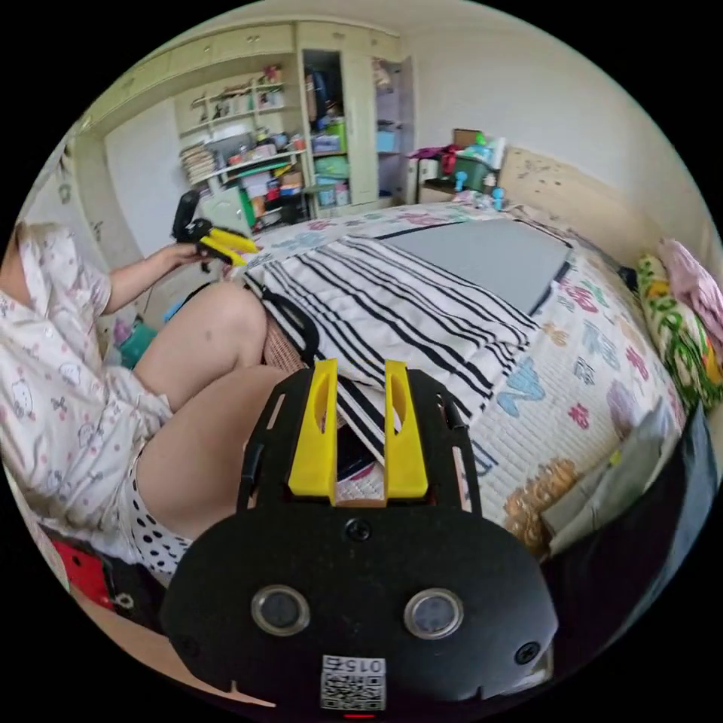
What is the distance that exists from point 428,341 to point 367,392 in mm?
163

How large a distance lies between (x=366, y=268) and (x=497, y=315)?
1.266 feet

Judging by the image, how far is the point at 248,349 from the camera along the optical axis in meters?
0.439

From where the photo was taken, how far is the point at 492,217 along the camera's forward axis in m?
1.170

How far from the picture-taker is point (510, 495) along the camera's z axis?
0.838ft

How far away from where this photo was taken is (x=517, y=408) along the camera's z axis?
0.338 m

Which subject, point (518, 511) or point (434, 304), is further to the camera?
point (434, 304)

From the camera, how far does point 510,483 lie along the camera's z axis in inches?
10.51

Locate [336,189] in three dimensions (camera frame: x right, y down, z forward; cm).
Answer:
(-39.5, -267.7, 250.5)

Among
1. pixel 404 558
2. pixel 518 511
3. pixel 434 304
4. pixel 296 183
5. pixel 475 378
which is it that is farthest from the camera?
pixel 296 183

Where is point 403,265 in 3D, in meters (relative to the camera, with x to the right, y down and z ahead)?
(0.123, -0.313, 0.595)

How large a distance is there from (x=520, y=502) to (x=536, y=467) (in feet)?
0.230

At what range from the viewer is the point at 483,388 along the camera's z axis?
1.157ft

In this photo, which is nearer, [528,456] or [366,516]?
[366,516]

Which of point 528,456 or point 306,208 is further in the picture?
point 306,208

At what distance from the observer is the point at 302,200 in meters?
2.345

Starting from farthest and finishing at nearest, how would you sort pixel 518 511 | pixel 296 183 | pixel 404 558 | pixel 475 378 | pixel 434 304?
pixel 296 183 > pixel 434 304 > pixel 475 378 > pixel 518 511 > pixel 404 558

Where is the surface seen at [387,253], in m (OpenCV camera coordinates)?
(0.083, -0.388, 0.653)

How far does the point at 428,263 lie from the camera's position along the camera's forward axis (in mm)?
603

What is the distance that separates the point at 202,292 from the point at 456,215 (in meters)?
1.428

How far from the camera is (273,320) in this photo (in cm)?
48.8

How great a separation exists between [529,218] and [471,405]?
2.106m

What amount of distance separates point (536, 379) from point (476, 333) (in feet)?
0.565
